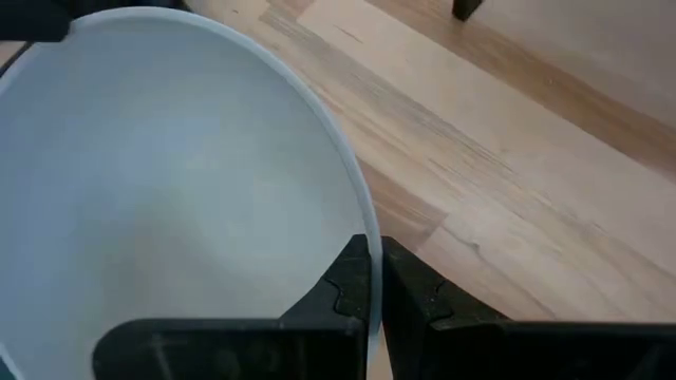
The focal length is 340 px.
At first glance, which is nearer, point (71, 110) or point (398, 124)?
point (71, 110)

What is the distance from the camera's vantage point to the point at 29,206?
0.130 metres

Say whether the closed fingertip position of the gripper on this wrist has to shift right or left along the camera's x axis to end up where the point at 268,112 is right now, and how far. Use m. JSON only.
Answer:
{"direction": "left", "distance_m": 0.036}

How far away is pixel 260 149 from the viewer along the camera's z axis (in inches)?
5.00

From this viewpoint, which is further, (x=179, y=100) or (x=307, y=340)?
(x=179, y=100)

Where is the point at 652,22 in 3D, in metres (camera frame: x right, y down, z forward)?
(0.189, -0.104, 0.208)

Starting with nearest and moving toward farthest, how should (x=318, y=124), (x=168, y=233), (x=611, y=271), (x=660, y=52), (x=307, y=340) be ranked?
(x=307, y=340) < (x=318, y=124) < (x=168, y=233) < (x=611, y=271) < (x=660, y=52)

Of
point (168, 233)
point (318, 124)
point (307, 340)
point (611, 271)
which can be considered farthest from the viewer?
point (611, 271)

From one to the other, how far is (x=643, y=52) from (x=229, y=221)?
0.254 meters

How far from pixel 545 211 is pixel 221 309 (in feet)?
0.578

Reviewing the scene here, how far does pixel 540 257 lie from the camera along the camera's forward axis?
7.36 inches

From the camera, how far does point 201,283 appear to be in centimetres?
14.0

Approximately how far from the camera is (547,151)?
0.657ft

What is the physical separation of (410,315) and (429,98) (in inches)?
7.18

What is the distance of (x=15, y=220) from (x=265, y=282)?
0.319 ft

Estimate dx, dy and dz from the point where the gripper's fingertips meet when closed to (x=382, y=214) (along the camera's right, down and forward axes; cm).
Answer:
(1.4, -0.6, 10.1)

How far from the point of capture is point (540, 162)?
0.200 meters

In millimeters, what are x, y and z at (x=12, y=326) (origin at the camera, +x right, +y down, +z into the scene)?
(-123, 50, 127)

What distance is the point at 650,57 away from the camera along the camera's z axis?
0.664ft

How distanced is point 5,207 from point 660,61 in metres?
0.332

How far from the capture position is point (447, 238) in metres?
0.199

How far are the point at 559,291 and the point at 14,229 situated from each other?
248 millimetres

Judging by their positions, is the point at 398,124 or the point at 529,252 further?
the point at 398,124

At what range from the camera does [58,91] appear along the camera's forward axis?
0.396ft

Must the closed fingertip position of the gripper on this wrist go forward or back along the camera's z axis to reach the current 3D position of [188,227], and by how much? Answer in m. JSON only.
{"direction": "forward", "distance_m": 0.032}

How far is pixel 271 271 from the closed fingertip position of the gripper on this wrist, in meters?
0.047

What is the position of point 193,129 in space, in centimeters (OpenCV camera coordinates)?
(-5.7, -2.5, 13.0)
